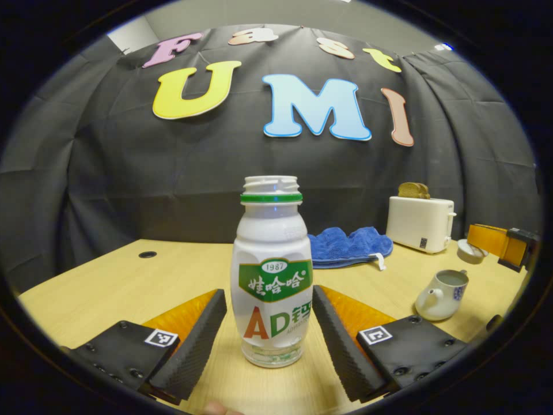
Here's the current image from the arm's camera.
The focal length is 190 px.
distance camera the spot at (401, 307)
Use millimetres. Just the number. -> 194
In this picture, how far from the camera is the spot at (345, 139), in millimetres? Just the number. -> 564
distance camera the spot at (395, 103)
Use millimetres. Just the number. -> 580
Measure the straight-line distance from the spot at (180, 215) to the spot at (345, 139). Use millimetres. Just the number. -> 618
Tell me how far into the scene the spot at (180, 215) sits, measured from the camera. Use millimetres. Just the number. -> 528
Where along the depth axis is the spot at (148, 148), counting from the camera, in millimetres? Just the number. -> 499
Please estimate how far the spot at (395, 103) lies from the spot at (154, 129). Use millimetres. Just the number. -> 1015
